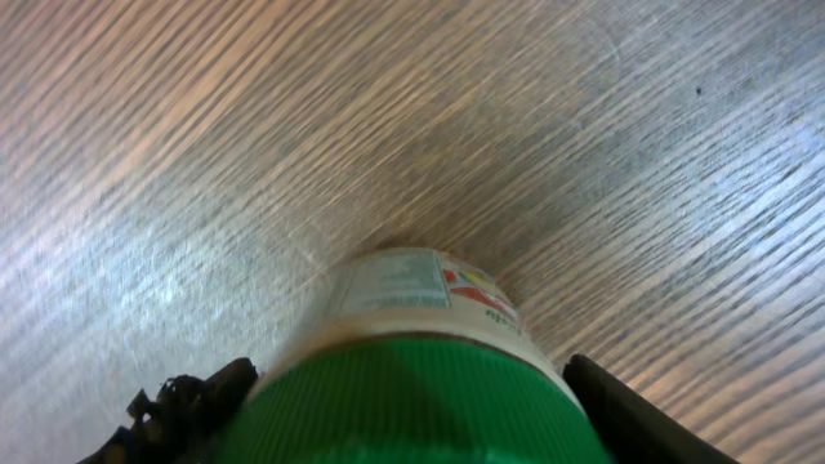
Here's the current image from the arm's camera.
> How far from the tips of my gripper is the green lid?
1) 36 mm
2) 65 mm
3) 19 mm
1
